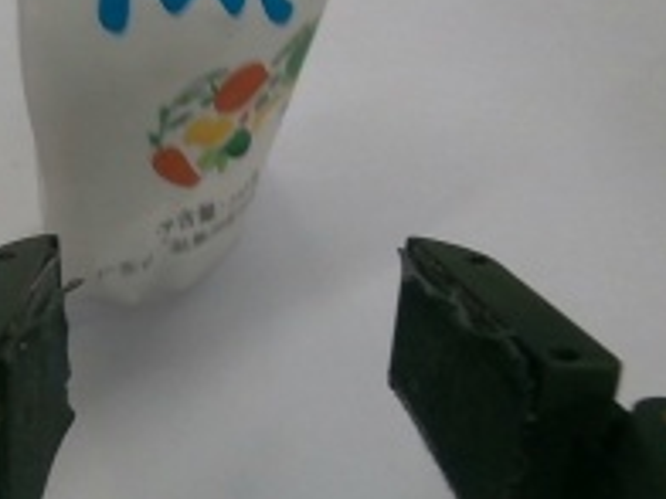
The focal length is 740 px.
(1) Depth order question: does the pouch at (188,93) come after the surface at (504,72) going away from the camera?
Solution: no
